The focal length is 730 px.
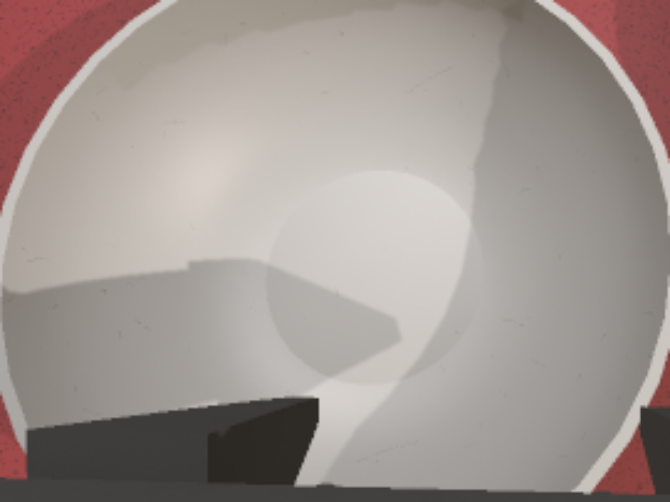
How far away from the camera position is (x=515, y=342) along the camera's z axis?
0.695 feet

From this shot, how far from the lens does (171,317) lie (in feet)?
0.759

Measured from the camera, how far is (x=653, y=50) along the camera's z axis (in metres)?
0.229

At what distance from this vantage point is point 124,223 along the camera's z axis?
0.752 ft

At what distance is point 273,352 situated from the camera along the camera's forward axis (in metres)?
0.232

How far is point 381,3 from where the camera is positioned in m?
0.217

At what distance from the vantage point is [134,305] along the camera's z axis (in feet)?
0.746

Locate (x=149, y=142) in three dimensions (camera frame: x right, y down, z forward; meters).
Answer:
(-0.052, -0.032, 0.230)

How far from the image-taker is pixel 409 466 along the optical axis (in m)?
0.206
